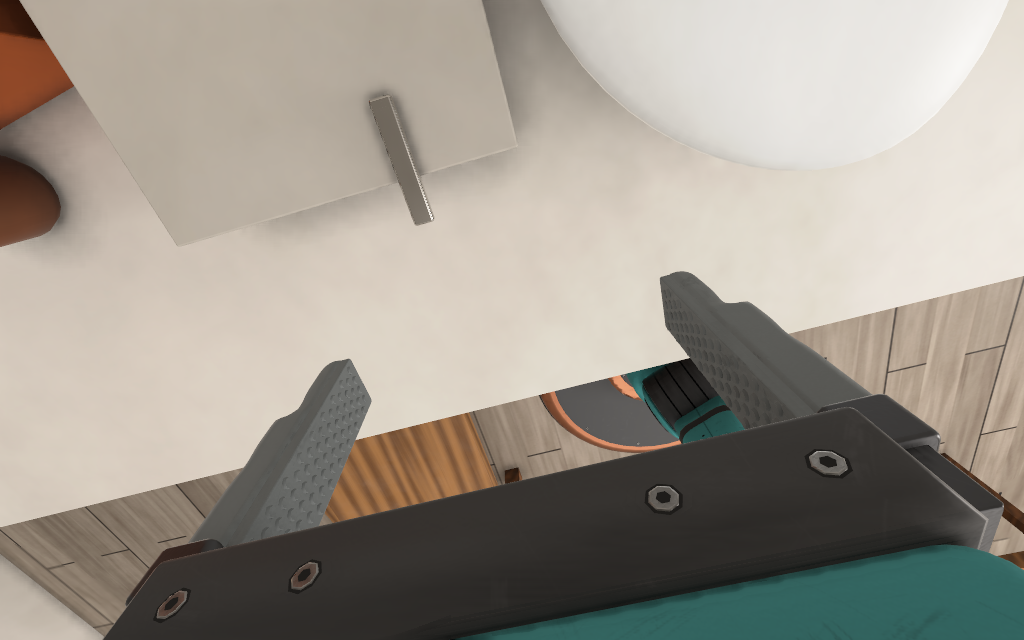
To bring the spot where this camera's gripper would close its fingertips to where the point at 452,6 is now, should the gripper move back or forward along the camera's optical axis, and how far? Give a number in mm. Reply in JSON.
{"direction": "forward", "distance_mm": 123}

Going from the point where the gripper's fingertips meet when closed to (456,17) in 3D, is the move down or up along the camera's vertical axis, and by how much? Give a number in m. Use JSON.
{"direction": "up", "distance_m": 0.205}

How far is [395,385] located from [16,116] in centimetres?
43.6

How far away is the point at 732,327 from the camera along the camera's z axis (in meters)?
0.105

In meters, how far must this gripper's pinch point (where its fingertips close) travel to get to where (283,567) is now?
0.100

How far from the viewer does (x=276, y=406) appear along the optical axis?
554mm

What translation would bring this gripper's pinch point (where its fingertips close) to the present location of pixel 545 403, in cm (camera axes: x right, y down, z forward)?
(8.7, 20.5, 93.7)

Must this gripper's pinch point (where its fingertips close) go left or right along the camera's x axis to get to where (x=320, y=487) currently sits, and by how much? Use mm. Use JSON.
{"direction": "left", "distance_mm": 51}

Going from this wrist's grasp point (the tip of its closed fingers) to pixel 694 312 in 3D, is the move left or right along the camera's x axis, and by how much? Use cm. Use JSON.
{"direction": "right", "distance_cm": 5.2}

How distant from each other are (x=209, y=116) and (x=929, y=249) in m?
0.718

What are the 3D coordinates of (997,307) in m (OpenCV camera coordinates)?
(1.706, -0.044, 1.504)

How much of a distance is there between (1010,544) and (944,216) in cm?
281.9

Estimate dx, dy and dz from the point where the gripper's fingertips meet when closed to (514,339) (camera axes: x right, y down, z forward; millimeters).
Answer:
(5, 16, 370)

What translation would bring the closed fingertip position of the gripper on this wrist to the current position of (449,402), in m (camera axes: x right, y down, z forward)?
(-0.080, 0.100, 0.408)

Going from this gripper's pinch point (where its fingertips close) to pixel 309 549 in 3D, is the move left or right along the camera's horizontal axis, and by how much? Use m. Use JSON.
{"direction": "left", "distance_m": 0.029}

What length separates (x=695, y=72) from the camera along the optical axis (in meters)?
0.269

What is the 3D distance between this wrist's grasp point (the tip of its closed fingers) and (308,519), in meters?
0.079

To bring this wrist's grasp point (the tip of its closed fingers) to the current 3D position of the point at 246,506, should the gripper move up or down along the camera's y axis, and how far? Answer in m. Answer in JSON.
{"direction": "down", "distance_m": 0.034}

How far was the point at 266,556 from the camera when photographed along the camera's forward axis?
65 millimetres

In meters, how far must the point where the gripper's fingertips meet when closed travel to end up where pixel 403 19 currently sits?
0.249
